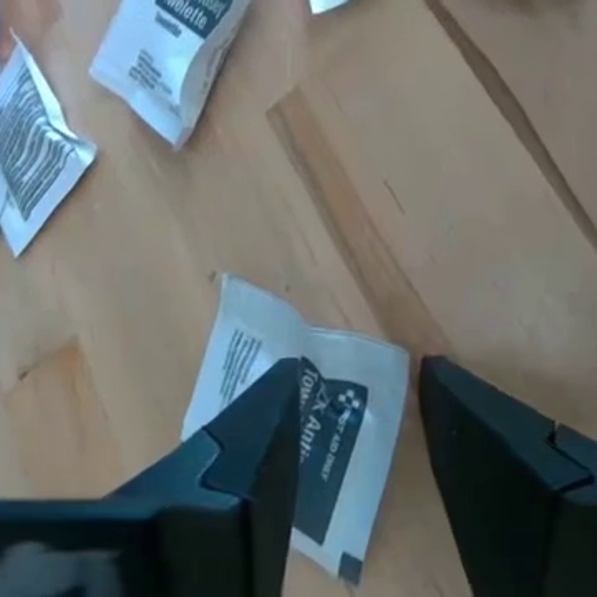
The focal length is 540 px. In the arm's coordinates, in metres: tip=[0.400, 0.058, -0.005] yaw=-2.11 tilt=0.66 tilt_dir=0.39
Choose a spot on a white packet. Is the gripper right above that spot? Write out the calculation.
White packet: at (24, 138)
Going straight down, the gripper lands at: (386, 384)
Error right in the image ≈ -0.126 m
Error up in the image ≈ 0.070 m
Image right, in the arm's axes = (cos(yaw), sin(yaw)) = (cos(-2.11), sin(-2.11)) = (-0.513, -0.858)
Image up, in the arm's axes = (-sin(yaw), cos(yaw)) = (0.858, -0.513)
Move = error right × image right + error up × image up = -0.126 × (-0.513, -0.858) + 0.070 × (0.858, -0.513) = (0.125, 0.072) m
Target = tip + move = (0.400, 0.058) + (0.125, 0.072) = (0.525, 0.130) m
Length of the move = √(0.125² + 0.072²) = 0.144 m
Lined up (within 0.02 m)? 0.144 ≥ 0.02, so no
